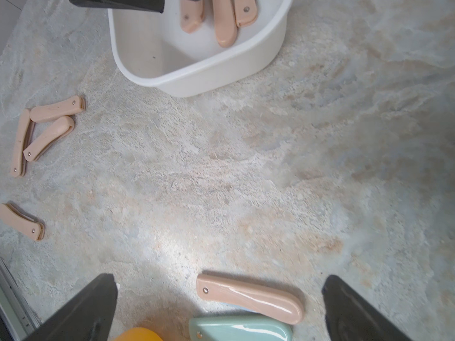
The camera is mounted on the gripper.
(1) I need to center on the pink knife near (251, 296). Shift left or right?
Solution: Pretty sure it's right.
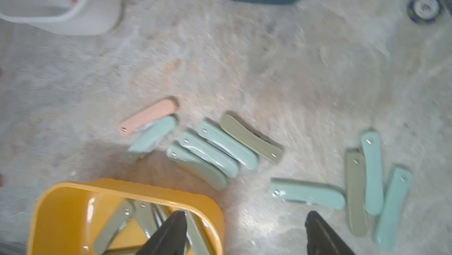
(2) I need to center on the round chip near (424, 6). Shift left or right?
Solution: Pretty sure it's right.
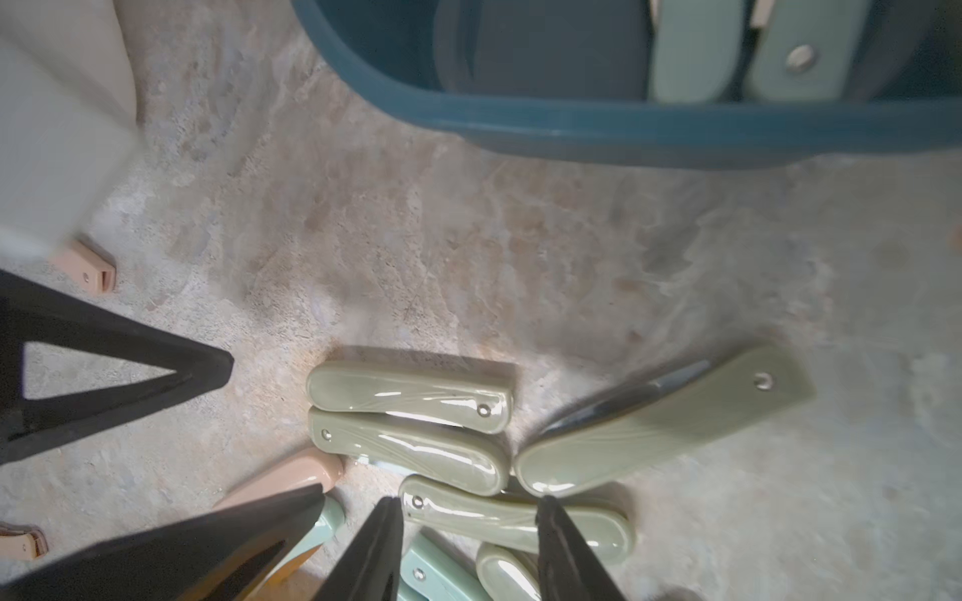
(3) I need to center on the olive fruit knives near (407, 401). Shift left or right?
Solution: Pretty sure it's left.
